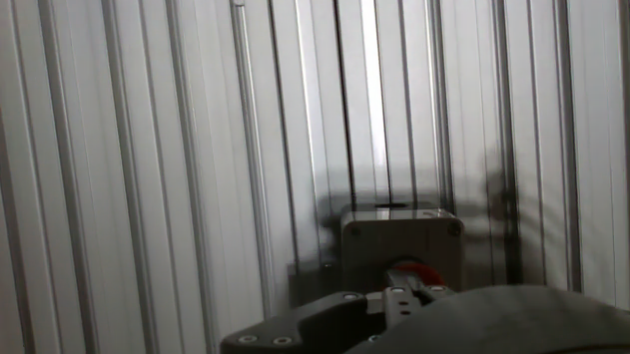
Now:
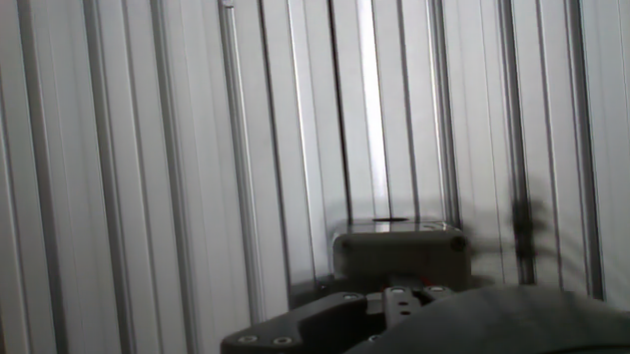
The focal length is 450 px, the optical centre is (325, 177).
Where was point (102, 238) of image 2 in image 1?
[124, 226]
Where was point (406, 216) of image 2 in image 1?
[405, 202]
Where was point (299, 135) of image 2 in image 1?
[306, 128]
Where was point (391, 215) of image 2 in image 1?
[391, 200]
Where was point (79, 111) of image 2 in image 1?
[97, 107]
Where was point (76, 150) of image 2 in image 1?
[96, 144]
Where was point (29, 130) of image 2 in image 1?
[50, 126]
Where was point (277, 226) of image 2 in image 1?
[287, 213]
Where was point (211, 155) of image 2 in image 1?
[224, 147]
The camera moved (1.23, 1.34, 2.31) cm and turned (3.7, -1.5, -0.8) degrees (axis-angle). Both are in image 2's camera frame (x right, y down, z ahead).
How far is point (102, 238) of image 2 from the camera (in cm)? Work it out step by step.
Match in image 1: (124, 226)
Lens distortion: small
Without the rotation = (124, 226) rotated by (-3.7, 1.5, 0.8) degrees = (135, 252)
Shift in x = 135 - 102 = 33 px
Pixels from centre = 135 - 325 = -190 px
Depth = (focal length * move right - pixels from centre * move ahead) / shift = (450 * 1.23 - (-190) * 2.31) / 33 = (553.5 - (-438.9)) / 33 = 992.4 / 33 = 30.1 cm
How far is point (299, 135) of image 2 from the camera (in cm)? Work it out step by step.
Match in image 1: (306, 128)
Lens distortion: small
Without the rotation = (306, 128) rotated by (-3.7, 1.5, 0.8) degrees = (318, 157)
Shift in y = 157 - 135 = 22 px
Pixels from centre = 157 - 177 = -20 px
Depth = (focal length * move down - pixels from centre * move ahead) / shift = (450 * 1.34 - (-20) * 2.31) / 22 = (603 - (-46.2)) / 22 = 649.2 / 22 = 29.5 cm
